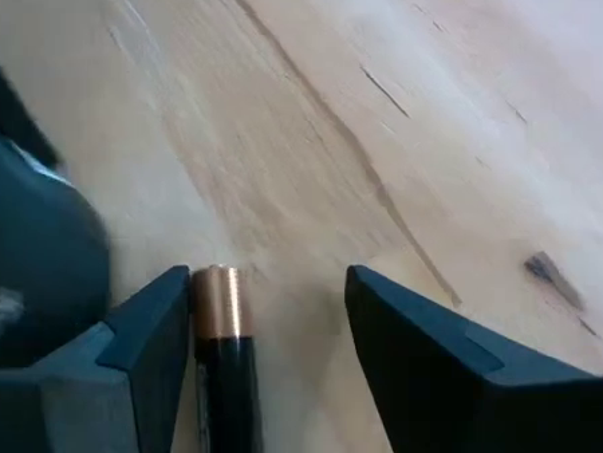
| camera-to-copper-topped battery distance | 10.1 centimeters. |
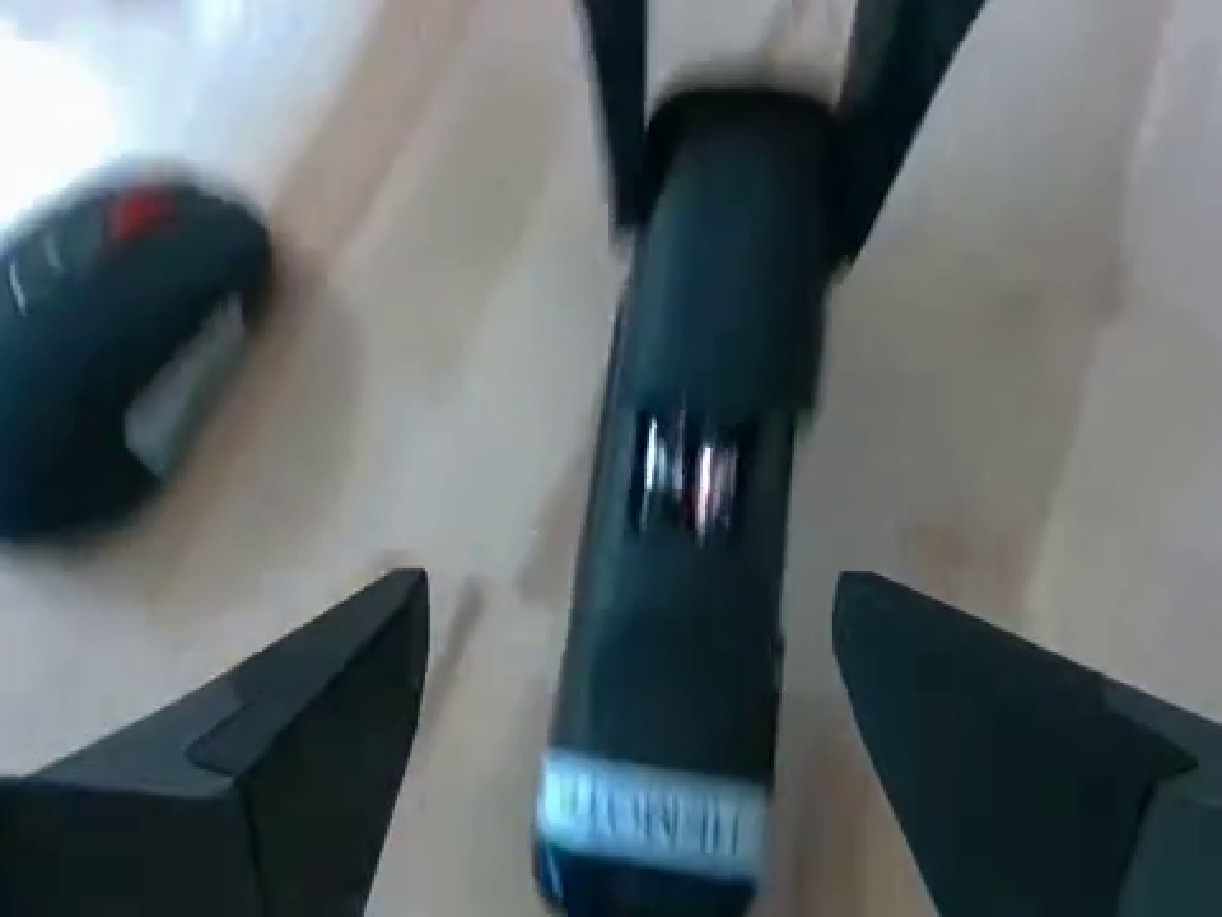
| camera-to-black mouse distance | 17.6 centimeters. |
